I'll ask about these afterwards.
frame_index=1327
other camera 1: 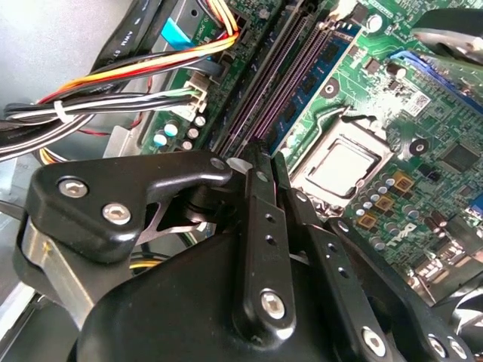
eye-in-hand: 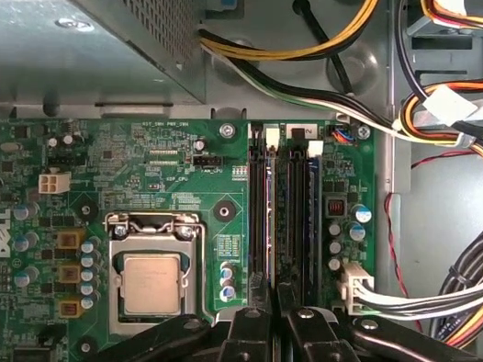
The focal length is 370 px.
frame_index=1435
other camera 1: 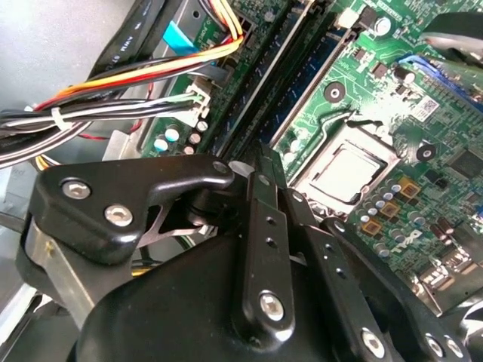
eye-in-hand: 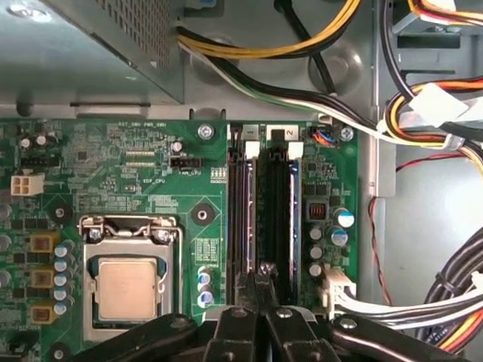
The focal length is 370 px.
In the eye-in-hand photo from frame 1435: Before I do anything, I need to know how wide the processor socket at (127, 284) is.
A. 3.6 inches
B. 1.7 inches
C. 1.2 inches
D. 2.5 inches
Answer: C
